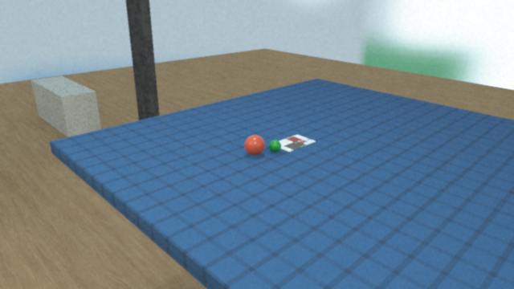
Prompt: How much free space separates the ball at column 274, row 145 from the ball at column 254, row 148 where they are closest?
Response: 0.5 inches

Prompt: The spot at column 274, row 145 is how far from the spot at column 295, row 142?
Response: 3.1 inches

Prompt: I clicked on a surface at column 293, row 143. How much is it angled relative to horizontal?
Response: 0 degrees

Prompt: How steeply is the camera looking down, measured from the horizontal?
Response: 23 degrees

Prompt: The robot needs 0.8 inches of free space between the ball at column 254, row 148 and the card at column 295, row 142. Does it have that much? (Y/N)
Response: Y

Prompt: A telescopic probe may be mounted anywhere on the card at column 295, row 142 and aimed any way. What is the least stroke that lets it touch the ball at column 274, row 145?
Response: 0.5 inches

